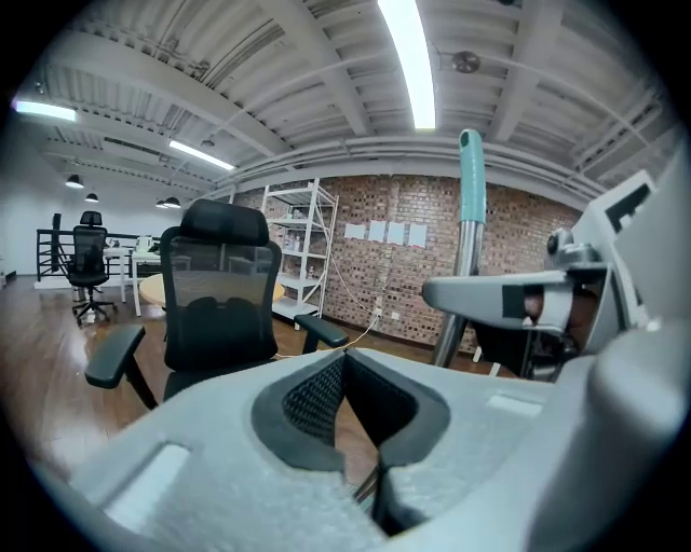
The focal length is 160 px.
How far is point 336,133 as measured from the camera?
2182 mm

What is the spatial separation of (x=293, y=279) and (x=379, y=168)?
220.2 cm

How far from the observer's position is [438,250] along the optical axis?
1970 mm

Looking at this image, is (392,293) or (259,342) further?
(392,293)

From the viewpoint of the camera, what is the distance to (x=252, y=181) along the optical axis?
3.454 meters

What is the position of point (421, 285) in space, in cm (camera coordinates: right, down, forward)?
(103.3, 16.2, 206.2)

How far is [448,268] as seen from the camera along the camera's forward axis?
75.75 inches

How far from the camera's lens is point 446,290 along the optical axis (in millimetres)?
115

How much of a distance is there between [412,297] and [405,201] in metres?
1.357

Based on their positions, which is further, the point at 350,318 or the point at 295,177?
the point at 295,177

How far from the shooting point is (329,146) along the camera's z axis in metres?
1.988

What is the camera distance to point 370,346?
1983 mm

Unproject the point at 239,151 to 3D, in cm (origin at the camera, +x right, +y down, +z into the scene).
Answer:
(-220.9, -256.0, 257.7)

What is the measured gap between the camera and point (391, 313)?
7.295ft

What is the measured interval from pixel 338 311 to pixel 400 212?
175.5 cm

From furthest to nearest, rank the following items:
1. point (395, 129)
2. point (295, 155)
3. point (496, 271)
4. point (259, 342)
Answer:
point (295, 155) > point (395, 129) > point (496, 271) > point (259, 342)

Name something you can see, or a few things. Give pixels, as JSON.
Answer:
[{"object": "mop pole", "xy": [463, 249]}]

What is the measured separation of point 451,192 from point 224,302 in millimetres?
2661
